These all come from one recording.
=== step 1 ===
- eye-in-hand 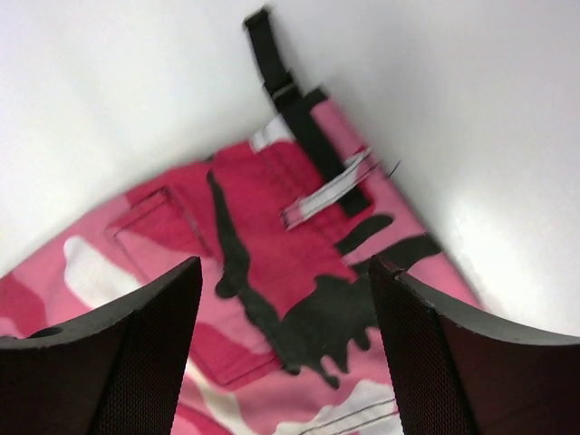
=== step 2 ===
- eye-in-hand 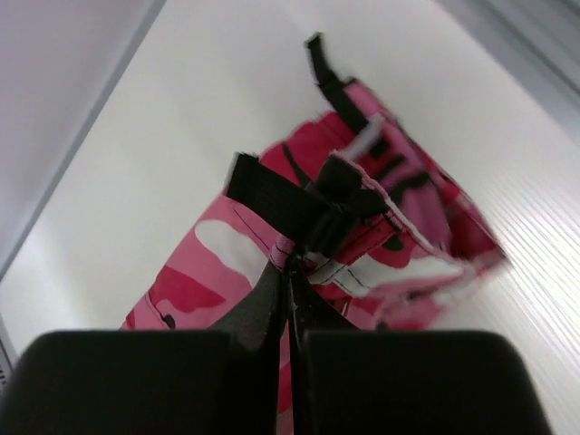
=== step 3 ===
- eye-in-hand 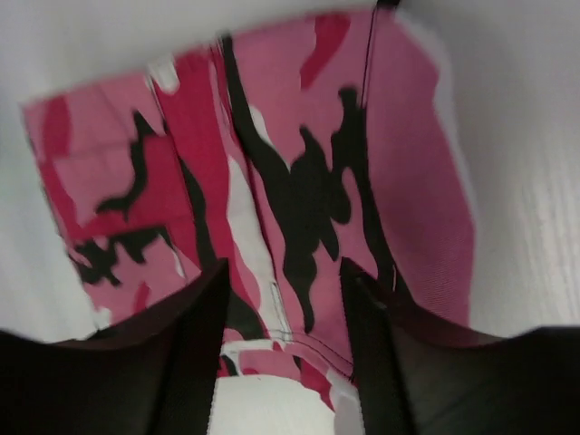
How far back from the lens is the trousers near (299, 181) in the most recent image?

22.0 centimetres.

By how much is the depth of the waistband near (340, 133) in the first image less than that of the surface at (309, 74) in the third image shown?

3.0 centimetres.

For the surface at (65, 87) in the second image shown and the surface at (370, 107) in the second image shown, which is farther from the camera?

The surface at (65, 87) in the second image shown.

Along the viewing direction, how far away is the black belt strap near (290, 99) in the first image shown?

18.0 centimetres.

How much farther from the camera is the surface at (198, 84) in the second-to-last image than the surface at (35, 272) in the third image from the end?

11.6 centimetres.

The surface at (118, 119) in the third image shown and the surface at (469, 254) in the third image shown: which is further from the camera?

The surface at (118, 119) in the third image shown.

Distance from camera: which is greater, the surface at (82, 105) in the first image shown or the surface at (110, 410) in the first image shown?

The surface at (82, 105) in the first image shown.

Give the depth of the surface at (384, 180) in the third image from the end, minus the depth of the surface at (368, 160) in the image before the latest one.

-8.3 centimetres.

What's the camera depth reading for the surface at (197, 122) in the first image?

21.3 centimetres.

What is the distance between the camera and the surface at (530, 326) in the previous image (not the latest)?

23.8 centimetres.

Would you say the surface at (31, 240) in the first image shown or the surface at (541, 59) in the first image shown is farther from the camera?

The surface at (31, 240) in the first image shown.

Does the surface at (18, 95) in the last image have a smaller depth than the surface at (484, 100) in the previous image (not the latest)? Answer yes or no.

No.

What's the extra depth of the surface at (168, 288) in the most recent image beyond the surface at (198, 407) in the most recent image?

19.6 centimetres.

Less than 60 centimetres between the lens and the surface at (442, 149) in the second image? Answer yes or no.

Yes.

